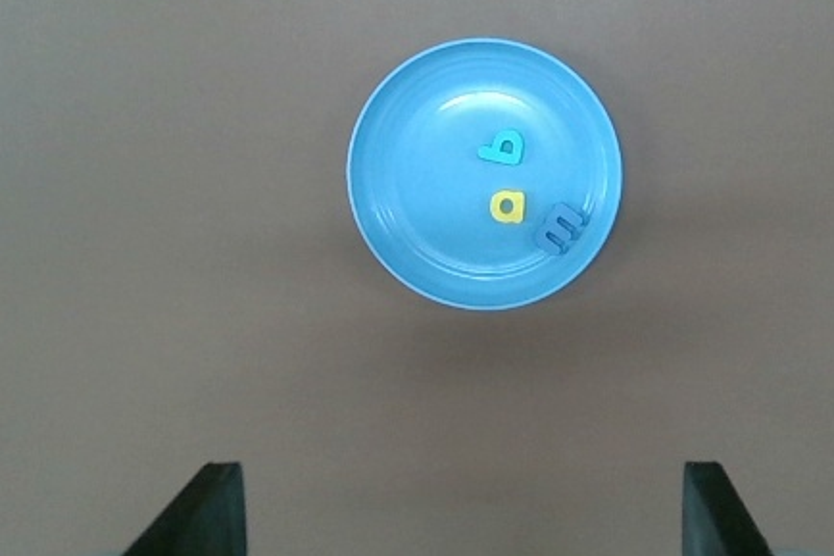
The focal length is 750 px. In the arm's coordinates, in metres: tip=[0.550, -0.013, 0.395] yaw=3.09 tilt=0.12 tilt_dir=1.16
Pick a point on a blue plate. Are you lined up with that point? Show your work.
Blue plate: at (483, 174)
Spot straight below the gripper: (522, 172)
Gap right in the picture ~ -0.029 m
Gap up in the picture ~ 0.000 m
Picture right, in the arm's axes = (cos(yaw), sin(yaw)) = (cos(3.09), sin(3.09)) = (-0.999, 0.052)
Picture up, in the arm's axes = (-sin(yaw), cos(yaw)) = (-0.052, -0.999)
Move = gap right * picture right + gap up * picture up = -0.029 * (-0.999, 0.052) + 0.000 * (-0.052, -0.999) = (0.029, -0.002) m
New position = tip + move = (0.550, -0.013) + (0.029, -0.002) = (0.579, -0.015) m
Length of the move = sqrt(0.029**2 + (-0.002)**2) = 0.029 m
Lined up (within 0.02 m)? 0.029 >= 0.02, so no
